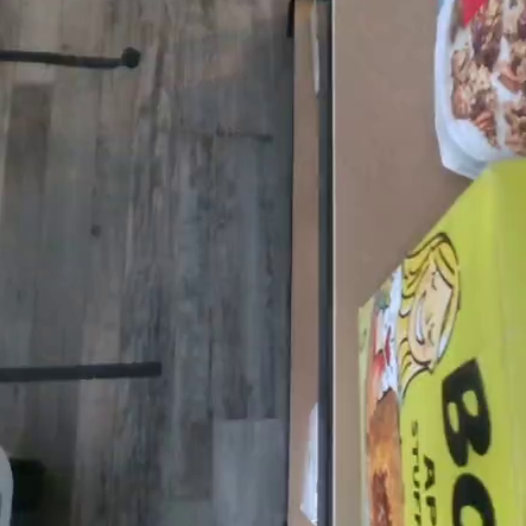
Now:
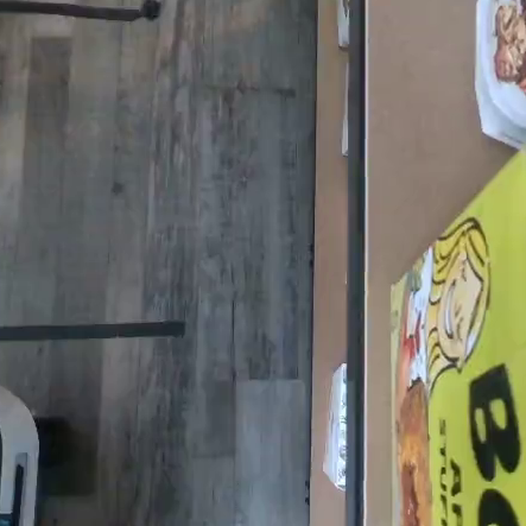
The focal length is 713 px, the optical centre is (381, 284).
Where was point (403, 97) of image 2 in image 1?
[368, 134]
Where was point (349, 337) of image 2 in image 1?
[320, 362]
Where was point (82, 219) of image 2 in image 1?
[60, 261]
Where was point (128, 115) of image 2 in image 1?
[108, 160]
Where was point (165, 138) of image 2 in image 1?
[144, 181]
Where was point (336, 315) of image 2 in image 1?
[313, 353]
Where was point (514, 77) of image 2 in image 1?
[469, 115]
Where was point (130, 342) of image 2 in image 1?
[106, 384]
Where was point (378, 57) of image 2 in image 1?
[345, 97]
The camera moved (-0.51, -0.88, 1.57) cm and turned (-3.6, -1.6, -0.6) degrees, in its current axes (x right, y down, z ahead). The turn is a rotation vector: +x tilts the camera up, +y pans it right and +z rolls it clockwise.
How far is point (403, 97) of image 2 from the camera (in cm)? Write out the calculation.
Same point in image 1: (368, 134)
Lens distortion: small
With the camera's turn undone = (368, 134) rotated by (3.6, 1.6, 0.6) degrees = (390, 87)
Shift in x = 390 − 403 = -13 px
Pixels from centre = 390 − 381 = 9 px
Depth = (focal length × move right − pixels from centre × move ahead) / shift = (713 × (-0.51) − 9 × 1.57) / (-13) = (-363.63 − 14.13) / (-13) = -377.76 / (-13) = 29.1 cm
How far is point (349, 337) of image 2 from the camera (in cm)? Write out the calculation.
Same point in image 1: (320, 362)
Lens distortion: small
With the camera's turn undone = (320, 362) rotated by (3.6, 1.6, 0.6) degrees = (340, 316)
Shift in y = 316 − 337 = -21 px
Pixels from centre = 316 − 284 = 32 px
Depth = (focal length × move down − pixels from centre × move ahead) / shift = (713 × (-0.88) − 32 × 1.57) / (-21) = (-627.44 − 50.24) / (-21) = -677.68 / (-21) = 32.3 cm
